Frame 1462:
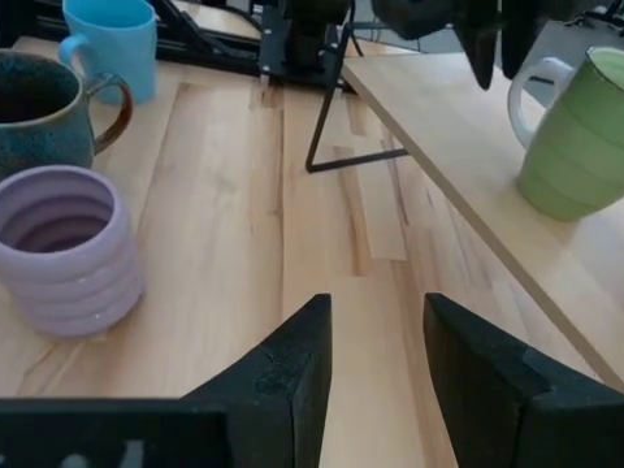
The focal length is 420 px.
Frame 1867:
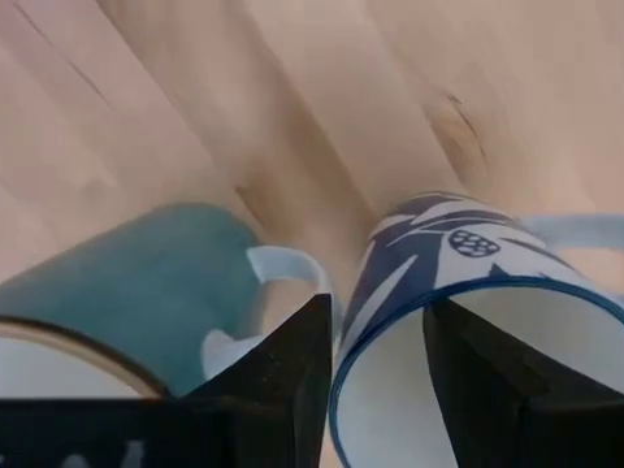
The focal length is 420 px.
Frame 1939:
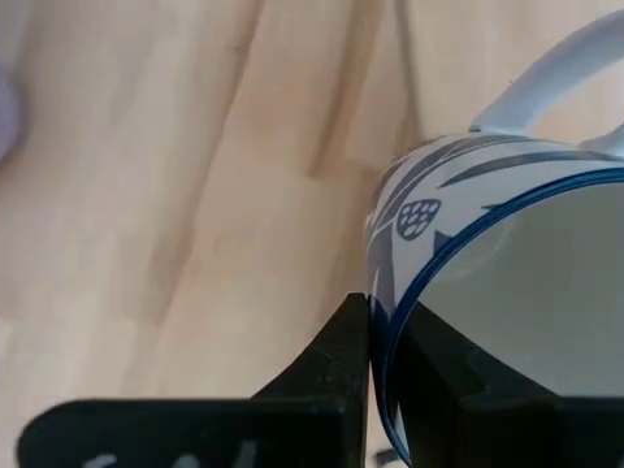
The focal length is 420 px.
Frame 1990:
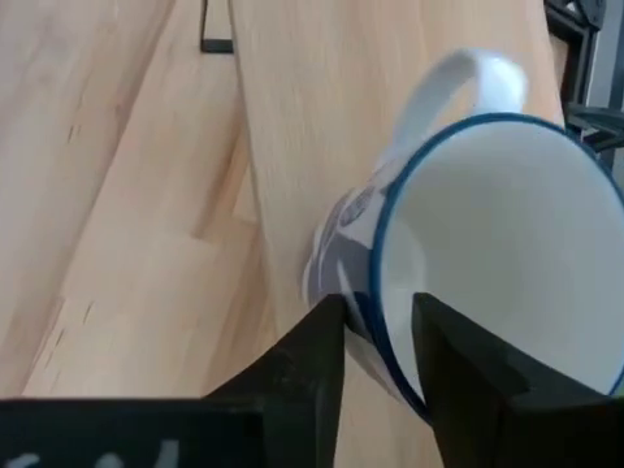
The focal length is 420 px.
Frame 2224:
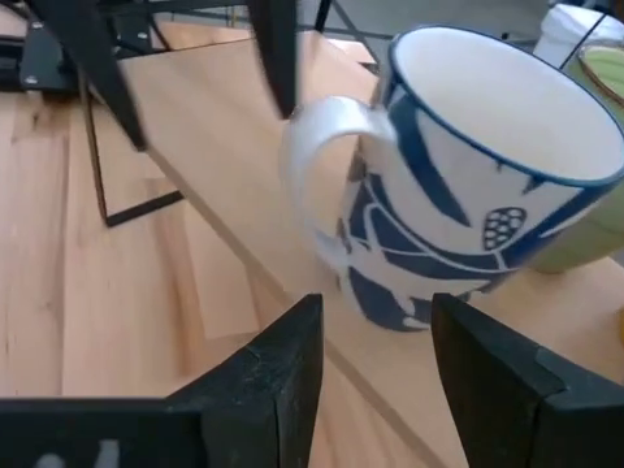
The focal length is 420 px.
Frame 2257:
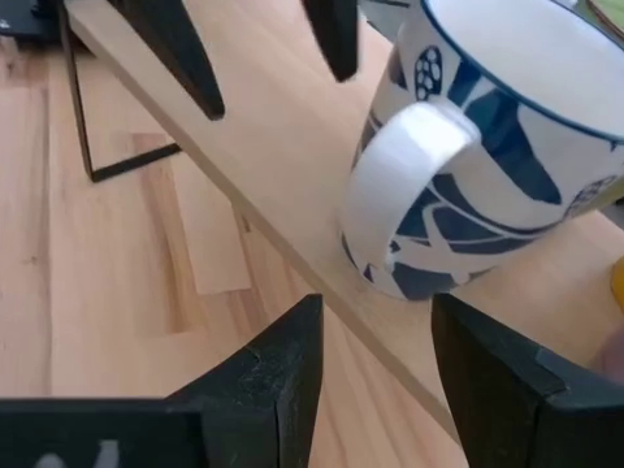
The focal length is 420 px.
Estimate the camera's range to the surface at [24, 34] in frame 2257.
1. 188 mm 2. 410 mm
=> 2.
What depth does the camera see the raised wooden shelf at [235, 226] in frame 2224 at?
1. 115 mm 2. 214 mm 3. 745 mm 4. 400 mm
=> 2.
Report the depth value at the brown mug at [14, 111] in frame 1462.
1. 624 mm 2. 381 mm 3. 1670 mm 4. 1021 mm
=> 2.
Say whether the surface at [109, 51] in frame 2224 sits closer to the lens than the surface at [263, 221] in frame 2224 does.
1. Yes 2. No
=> 1.
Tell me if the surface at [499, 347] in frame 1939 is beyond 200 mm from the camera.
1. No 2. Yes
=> 1.
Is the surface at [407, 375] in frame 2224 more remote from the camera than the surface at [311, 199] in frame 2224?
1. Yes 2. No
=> 2.
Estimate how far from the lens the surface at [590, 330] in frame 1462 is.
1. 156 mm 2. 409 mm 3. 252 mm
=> 3.
